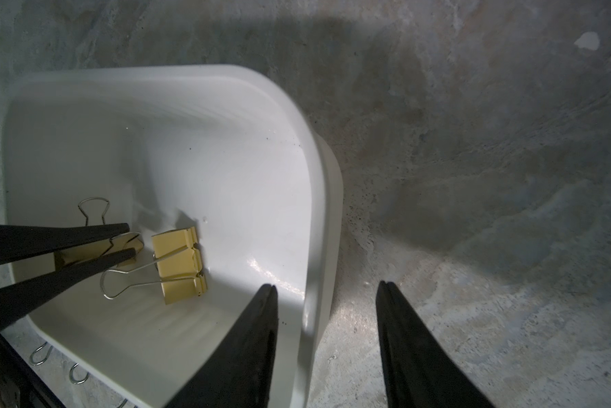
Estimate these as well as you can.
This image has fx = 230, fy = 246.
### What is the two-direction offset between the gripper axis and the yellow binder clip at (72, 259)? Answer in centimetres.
left by 18.9 cm / down by 2.7 cm

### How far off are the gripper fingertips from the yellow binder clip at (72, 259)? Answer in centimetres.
about 20.5 cm

